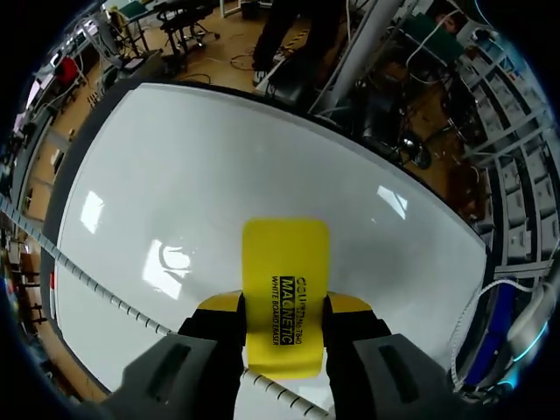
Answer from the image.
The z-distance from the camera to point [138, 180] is 7.0 in.
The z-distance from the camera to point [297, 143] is 8.3 in.
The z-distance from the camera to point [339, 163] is 8.4 in.
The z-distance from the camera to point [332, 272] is 7.4 in.
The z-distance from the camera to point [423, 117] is 51.1 in.
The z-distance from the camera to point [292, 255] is 3.7 in.
